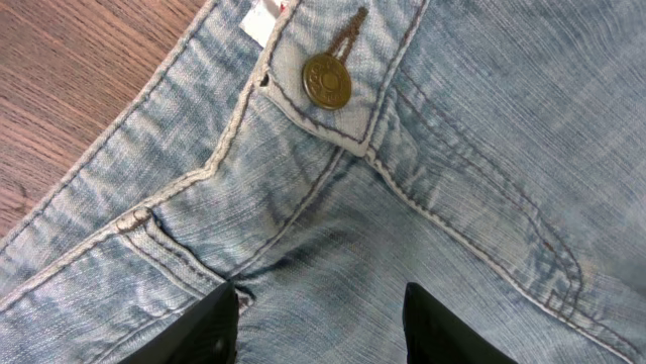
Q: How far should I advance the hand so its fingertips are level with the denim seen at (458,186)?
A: 0.071 m
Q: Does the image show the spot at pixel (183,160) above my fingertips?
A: Yes
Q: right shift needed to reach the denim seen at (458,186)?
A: Yes
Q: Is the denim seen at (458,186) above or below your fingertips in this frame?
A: Above
